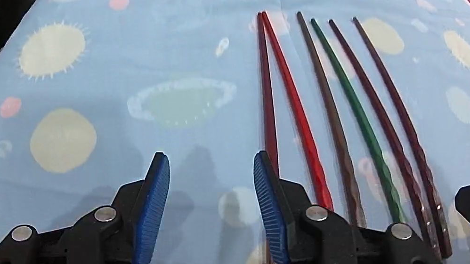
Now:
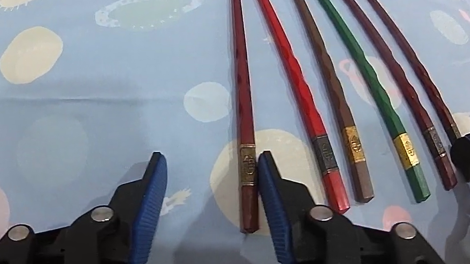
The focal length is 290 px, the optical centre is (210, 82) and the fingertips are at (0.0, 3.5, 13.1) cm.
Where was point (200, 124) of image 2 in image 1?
[233, 228]
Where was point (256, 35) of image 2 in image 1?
[286, 135]
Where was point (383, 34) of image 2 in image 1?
[399, 125]
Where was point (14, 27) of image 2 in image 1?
[42, 104]
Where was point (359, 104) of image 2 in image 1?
[372, 205]
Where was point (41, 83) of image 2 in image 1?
[77, 175]
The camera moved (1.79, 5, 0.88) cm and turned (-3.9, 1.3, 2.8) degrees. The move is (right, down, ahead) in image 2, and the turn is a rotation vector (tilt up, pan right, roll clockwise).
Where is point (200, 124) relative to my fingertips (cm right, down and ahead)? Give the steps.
Same point in image 1: (233, 228)
Lens distortion: too large to triangulate
Estimated depth ≈ 14.2 cm
Right of the camera = (x - centre x) · depth / focal length = (200 - 210) · 14.2 / 290 = -0.5 cm
Down from the camera = (y - centre y) · depth / focal length = (124 - 82) · 14.2 / 290 = 2.1 cm
From the fingertips = (right, down, depth) - fingertips = (-0.5, 2.1, 14.2) - (0.0, 3.5, 13.1) = (-0.5, -1.4, 1.1) cm
Between the fingers? maybe
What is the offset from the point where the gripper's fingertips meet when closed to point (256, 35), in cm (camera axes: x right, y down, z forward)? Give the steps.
Same point in image 1: (286, 135)
Lens distortion: small
With the camera's turn undone = (286, 135) rotated by (3.9, -1.3, -2.8) degrees = (280, 111)
Disparity in y = 111 - 35 = 76 px
Pixels from centre = 111 - 82 = 29 px
Depth = (focal length · move down - pixels from centre · move ahead) / disparity = (290 · 5 - 29 · 0.88) / 76 = (1450 - 25.52) / 76 = 1424.48 / 76 = 18.7 cm
Right of the camera = (x - centre x) · depth / focal length = (256 - 210) · 18.7 / 290 = 3.0 cm
Down from the camera = (y - centre y) · depth / focal length = (35 - 82) · 18.7 / 290 = -3.0 cm
From the fingertips = (right, down, depth) - fingertips = (3.0, -3.0, 18.7) - (0.0, 3.5, 13.1) = (3.0, -6.5, 5.6) cm
Between the fingers? no
